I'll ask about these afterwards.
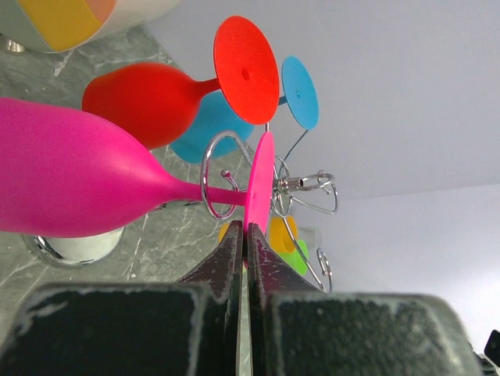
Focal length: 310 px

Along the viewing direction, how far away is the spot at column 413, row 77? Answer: ~23.8 in
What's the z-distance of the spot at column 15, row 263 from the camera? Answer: ~14.2 in
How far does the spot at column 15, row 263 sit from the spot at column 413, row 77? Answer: ~28.5 in
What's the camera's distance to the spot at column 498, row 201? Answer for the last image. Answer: ~32.9 in
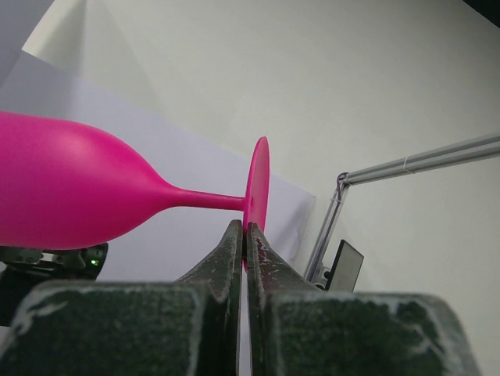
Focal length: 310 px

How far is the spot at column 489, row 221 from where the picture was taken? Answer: ~49.9 in
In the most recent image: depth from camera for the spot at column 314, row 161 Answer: ~43.4 in
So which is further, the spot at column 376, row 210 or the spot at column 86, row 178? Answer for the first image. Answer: the spot at column 376, row 210
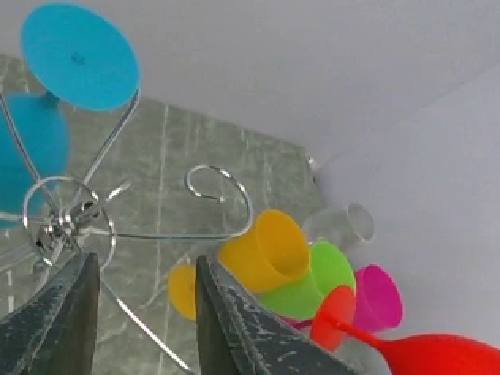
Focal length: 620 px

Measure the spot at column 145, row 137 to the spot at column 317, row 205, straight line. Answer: ~14.6 in
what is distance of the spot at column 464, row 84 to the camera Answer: ~40.5 in
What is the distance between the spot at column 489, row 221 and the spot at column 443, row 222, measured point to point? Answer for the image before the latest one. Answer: ~9.7 in
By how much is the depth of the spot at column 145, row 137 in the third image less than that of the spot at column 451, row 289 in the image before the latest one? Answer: 11.9 in
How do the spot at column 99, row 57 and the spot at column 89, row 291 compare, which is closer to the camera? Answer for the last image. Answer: the spot at column 89, row 291
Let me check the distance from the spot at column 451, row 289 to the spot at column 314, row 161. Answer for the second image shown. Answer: ~28.9 in
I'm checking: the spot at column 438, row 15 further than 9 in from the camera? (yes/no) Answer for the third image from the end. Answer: yes
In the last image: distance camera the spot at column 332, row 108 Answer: ~40.9 in
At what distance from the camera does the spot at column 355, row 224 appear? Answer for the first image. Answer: ~39.8 in
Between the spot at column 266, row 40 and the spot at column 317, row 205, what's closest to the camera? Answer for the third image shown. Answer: the spot at column 266, row 40
